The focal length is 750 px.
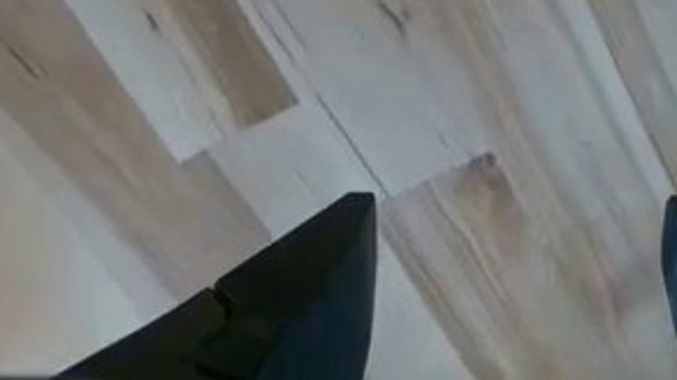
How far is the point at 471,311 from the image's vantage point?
0.836ft

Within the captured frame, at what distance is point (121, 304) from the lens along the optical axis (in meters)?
0.274

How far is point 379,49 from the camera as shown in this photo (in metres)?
0.219

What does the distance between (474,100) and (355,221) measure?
0.440 ft

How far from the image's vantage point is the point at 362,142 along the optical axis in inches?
9.18

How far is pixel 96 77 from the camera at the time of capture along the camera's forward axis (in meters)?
0.237

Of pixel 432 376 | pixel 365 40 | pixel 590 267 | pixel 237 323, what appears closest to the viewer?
pixel 237 323

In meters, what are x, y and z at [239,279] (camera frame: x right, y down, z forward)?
(-0.010, 0.009, 0.081)

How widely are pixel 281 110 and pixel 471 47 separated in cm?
6.1

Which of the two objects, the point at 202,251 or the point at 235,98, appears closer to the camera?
the point at 235,98

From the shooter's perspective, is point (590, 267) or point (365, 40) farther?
point (590, 267)

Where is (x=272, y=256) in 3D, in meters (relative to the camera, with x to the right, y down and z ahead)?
(-0.007, 0.007, 0.087)

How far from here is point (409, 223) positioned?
0.798 ft

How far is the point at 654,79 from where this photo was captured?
21.0 cm

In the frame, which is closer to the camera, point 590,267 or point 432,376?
point 590,267

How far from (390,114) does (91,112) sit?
9.2 centimetres

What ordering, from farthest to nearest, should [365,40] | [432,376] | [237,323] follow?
[432,376] > [365,40] > [237,323]

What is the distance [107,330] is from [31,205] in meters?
0.051

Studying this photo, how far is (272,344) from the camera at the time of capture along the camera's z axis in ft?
0.221

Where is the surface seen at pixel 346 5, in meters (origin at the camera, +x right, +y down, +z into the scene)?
(0.002, -0.053, 0.215)

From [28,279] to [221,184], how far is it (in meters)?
0.077

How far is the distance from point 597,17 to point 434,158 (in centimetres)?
6.5

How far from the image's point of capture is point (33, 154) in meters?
0.253
